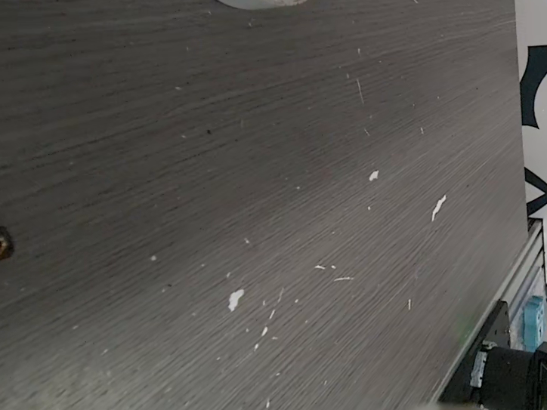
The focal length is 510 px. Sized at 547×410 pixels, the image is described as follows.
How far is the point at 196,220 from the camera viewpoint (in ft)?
0.857

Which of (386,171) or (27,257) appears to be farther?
(386,171)

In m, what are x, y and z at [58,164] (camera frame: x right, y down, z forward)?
(-0.069, -0.014, 0.220)

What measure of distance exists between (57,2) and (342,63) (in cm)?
16.5

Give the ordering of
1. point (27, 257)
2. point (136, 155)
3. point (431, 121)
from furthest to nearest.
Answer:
point (431, 121)
point (136, 155)
point (27, 257)

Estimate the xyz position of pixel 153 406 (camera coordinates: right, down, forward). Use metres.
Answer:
(-0.045, 0.080, 0.251)

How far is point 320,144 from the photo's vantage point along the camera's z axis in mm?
322

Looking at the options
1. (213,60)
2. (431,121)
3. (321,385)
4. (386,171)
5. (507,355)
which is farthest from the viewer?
(507,355)

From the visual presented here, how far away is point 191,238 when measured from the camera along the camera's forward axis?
0.260 metres

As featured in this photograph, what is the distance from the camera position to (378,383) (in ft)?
1.258

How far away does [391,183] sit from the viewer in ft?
1.262

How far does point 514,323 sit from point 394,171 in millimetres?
369

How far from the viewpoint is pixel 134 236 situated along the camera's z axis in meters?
0.241

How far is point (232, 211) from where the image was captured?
27.6 cm

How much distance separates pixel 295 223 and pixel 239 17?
107mm

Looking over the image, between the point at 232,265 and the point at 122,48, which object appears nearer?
the point at 122,48

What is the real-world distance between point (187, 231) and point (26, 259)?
0.061 metres

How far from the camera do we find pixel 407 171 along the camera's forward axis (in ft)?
1.325

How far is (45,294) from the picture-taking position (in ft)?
0.720

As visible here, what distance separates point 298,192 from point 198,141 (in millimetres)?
71

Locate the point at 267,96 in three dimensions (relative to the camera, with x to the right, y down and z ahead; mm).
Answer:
(0, -54, 288)

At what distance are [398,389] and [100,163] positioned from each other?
28.3 centimetres

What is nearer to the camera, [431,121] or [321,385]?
[321,385]
